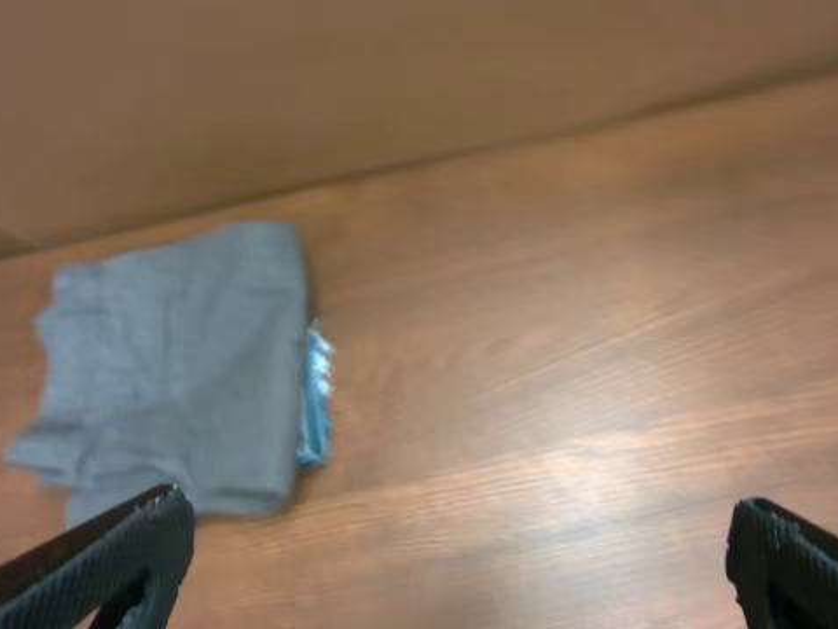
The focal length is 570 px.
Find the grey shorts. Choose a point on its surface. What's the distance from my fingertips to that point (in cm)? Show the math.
Where the fingertips would meet: at (459, 516), depth: about 9.5 cm
Grey shorts: at (182, 378), depth: about 54.6 cm
Forward = object depth - fingertip depth = 54.6 - 9.5 = 45.1 cm
Right of the fingertips: about -27.3 cm
Down from the fingertips: about 2.7 cm
Distance = sqrt(forward^2 + right^2 + down^2) = sqrt(45.1^2 + (-27.3)^2 + 2.7^2) = 52.8 cm
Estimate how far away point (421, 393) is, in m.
0.580
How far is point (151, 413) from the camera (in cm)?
52.4
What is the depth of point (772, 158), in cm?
66.8
